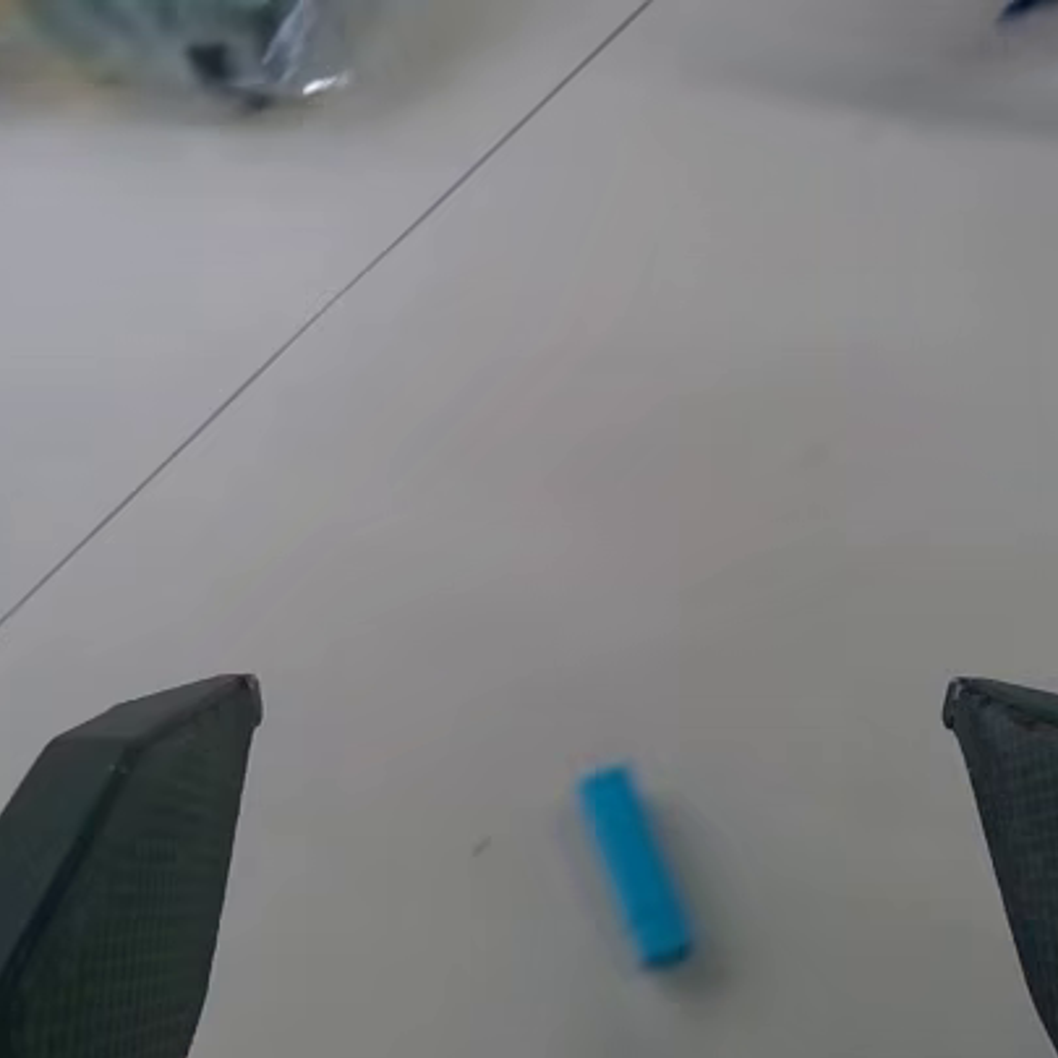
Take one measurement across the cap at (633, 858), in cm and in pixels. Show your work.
True span: about 3.3 cm
Opposite edges: (601, 772), (673, 965)
Span in pixels = sqrt((673 - 601)^2 + (965 - 772)^2) = 206 px
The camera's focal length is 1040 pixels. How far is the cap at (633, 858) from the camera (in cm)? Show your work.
Depth = focal length * true span / span in pixels = 1040 * 3.3 / 206 = 16.7 cm
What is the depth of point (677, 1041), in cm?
14.8
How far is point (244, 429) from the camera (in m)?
0.259
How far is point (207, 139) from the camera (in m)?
0.354
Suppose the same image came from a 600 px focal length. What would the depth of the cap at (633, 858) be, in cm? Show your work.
Depth = focal length * true span / span in pixels = 600 * 3.3 / 206 = 9.6 cm
